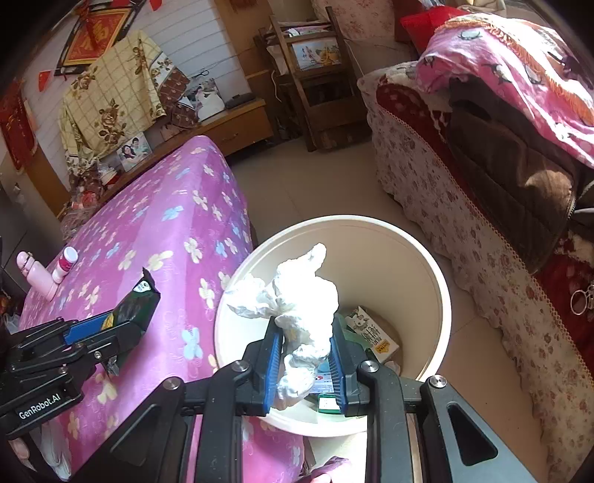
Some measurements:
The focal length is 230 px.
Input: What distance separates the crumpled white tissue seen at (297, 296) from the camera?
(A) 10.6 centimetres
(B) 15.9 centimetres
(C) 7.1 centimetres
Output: (A) 10.6 centimetres
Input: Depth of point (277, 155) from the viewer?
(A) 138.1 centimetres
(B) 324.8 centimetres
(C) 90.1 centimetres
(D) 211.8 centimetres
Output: (A) 138.1 centimetres
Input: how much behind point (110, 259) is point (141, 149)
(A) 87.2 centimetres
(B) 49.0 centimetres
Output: (A) 87.2 centimetres
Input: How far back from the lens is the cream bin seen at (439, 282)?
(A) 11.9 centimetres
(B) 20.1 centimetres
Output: (B) 20.1 centimetres
